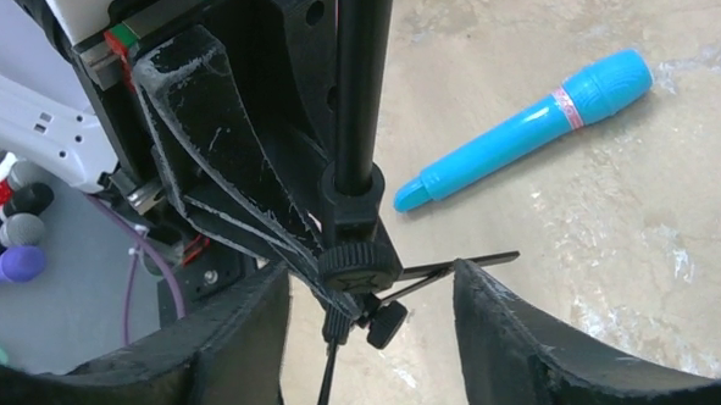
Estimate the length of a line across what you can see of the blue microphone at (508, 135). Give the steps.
True size ≈ 22.4 cm
Opposite edges: (399, 190), (647, 67)
Size in the image = sqrt((647 - 399)^2 + (190 - 67)^2) = 277 px
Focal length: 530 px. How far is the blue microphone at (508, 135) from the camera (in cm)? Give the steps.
Distance from the camera = focal length * true size / size in the image = 530 * 22.4 / 277 = 42.9 cm
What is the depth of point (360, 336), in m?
0.465
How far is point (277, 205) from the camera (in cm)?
16.9
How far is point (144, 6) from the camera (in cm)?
13.6
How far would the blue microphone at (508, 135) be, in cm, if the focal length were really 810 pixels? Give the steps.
Distance from the camera = focal length * true size / size in the image = 810 * 22.4 / 277 = 65.5 cm
